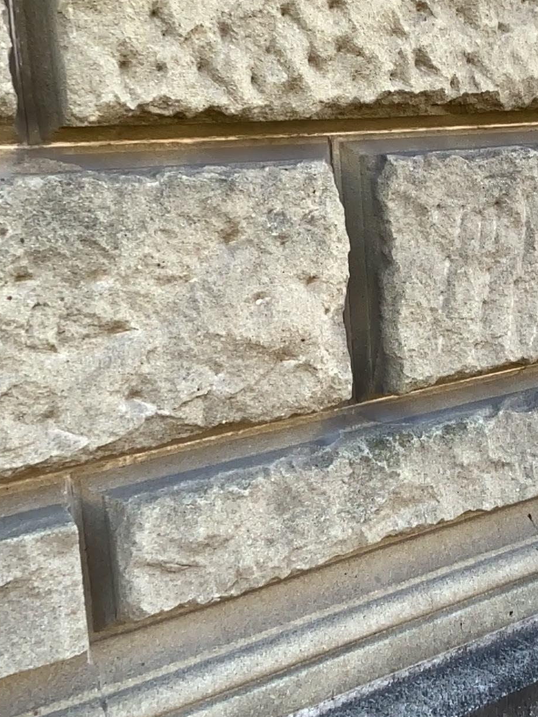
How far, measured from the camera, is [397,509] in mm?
1703

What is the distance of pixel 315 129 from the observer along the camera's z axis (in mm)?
1613

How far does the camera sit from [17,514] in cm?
145

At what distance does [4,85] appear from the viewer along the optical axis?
4.21 feet

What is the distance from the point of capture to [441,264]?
5.46 feet

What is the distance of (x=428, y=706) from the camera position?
1.70 meters

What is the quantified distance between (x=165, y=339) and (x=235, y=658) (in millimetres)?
581

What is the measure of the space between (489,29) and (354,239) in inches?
18.6

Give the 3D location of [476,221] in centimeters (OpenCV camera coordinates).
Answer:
(38, -25, 169)

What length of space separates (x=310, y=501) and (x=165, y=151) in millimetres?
630

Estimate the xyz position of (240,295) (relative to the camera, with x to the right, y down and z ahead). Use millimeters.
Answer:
(-45, -100, 1482)

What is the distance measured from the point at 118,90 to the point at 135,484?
607mm

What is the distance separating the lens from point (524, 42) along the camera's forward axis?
5.55 ft

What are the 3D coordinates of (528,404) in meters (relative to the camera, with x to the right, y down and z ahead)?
(0.52, 0.09, 1.84)

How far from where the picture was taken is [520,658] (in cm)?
182

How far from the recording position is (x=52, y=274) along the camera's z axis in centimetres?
134

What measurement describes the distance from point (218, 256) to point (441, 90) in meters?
0.53
